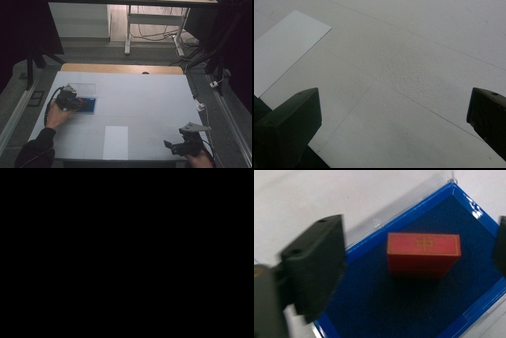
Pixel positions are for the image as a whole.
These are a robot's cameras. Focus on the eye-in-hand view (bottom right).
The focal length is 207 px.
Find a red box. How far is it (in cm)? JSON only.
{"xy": [423, 254], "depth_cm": 9.2}
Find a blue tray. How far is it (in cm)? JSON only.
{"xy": [484, 299], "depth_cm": 12.4}
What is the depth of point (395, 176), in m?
0.178
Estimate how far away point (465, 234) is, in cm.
14.2
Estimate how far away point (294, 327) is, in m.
0.129
